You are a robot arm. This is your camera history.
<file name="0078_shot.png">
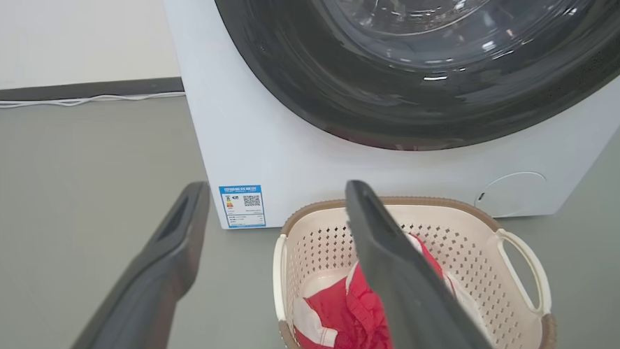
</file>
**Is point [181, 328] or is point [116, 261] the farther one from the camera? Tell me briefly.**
Point [116, 261] is the more distant one.

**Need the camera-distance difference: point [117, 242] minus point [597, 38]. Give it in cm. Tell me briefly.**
Point [117, 242] sits 23.5 centimetres further back.

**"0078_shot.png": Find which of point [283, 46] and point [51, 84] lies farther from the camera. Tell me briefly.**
Point [51, 84] is the farther one.

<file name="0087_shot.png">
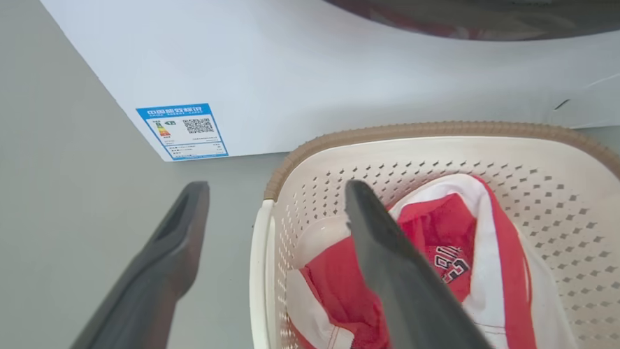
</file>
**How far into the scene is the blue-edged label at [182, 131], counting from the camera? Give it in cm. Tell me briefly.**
Somewhere near 33.9 centimetres.

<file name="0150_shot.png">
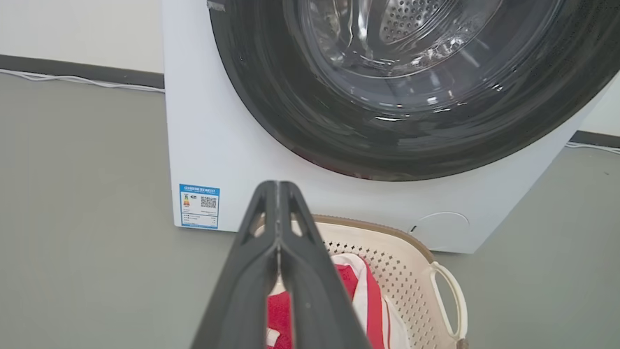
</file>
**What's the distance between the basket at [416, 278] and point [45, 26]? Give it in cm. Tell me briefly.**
Around 117.9 centimetres.

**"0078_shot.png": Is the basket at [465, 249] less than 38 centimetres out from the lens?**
Nope

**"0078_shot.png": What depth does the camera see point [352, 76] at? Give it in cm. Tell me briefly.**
About 40.6 centimetres.

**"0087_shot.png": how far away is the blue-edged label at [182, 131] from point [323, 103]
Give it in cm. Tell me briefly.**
It's about 14.7 centimetres.

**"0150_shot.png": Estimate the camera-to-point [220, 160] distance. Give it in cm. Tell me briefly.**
Roughly 52.6 centimetres from the viewpoint.

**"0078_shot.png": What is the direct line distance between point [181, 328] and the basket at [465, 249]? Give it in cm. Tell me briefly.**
Around 44.0 centimetres.

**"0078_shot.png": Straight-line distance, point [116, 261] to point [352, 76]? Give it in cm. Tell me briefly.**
Roughly 51.9 centimetres.

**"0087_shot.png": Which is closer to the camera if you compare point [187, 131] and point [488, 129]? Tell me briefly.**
It's point [488, 129].

